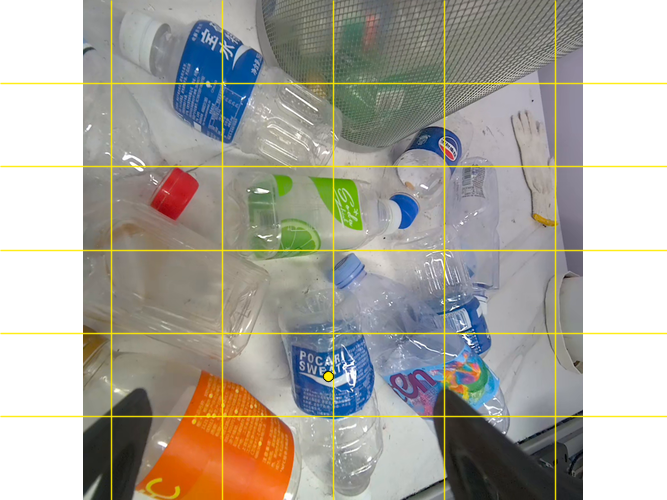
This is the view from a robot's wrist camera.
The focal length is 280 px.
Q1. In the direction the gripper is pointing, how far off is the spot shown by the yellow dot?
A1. about 7.1 cm

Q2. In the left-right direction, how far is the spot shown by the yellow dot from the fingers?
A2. right 2.5 cm

